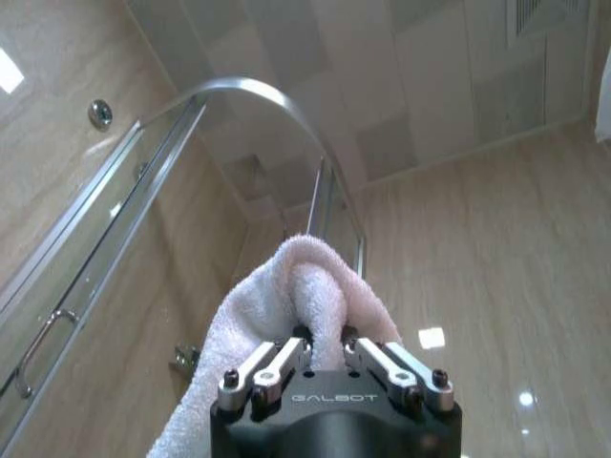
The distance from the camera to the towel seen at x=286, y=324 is 0.20 m.
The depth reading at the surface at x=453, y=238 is 1.36 m.
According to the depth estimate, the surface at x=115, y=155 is 1.40 m from the camera.
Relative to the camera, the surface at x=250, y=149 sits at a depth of 1.71 m.
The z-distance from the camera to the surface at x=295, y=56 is 1.46 m.
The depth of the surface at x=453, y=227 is 1.39 m.
